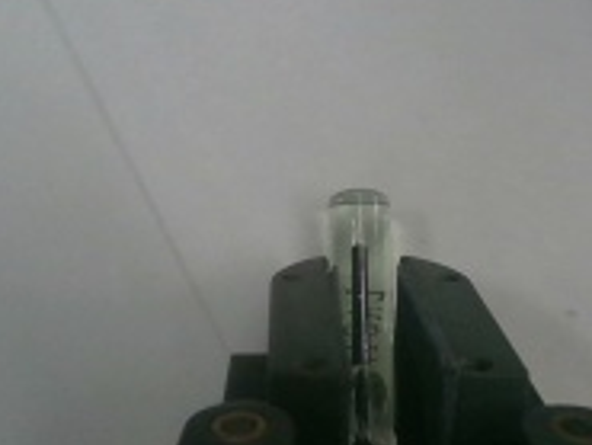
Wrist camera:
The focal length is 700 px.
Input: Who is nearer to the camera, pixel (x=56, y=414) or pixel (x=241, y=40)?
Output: pixel (x=56, y=414)
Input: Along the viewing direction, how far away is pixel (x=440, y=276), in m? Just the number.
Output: 0.093
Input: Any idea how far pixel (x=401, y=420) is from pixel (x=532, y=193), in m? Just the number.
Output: 0.055
